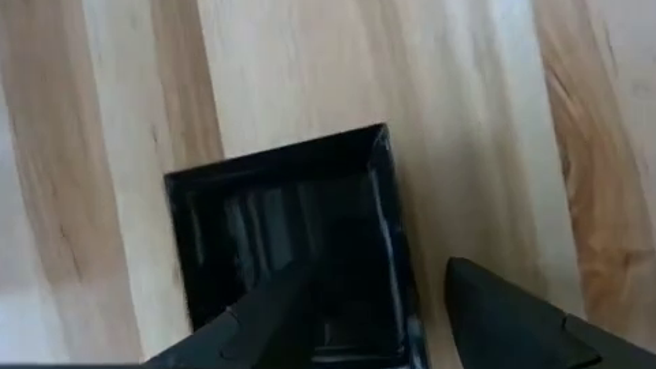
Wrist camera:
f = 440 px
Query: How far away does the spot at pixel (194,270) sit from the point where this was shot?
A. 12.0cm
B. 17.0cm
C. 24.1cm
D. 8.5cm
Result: A
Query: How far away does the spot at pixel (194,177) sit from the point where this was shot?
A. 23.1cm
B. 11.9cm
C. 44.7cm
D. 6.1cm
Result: B
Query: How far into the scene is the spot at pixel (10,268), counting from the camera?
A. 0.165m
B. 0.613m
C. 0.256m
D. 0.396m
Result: A
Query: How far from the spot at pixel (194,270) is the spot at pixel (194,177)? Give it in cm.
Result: 2.5cm
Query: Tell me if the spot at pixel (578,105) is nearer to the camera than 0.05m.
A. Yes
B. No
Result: B
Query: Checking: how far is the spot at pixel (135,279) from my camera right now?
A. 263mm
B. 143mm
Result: B
